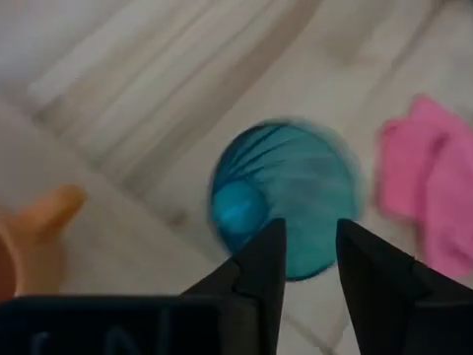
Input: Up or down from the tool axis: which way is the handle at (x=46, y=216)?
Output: Down
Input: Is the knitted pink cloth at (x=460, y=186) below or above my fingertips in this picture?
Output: Above
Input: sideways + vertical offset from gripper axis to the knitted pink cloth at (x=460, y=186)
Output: 9.1in to the right / 3.9in down
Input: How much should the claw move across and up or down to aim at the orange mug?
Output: 5.5in to the left / 1.1in down
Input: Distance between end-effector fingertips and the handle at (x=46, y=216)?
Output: 5.9in
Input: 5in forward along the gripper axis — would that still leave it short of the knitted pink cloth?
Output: Yes
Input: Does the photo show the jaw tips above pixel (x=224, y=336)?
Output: Yes
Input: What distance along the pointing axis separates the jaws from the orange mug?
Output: 1.3in
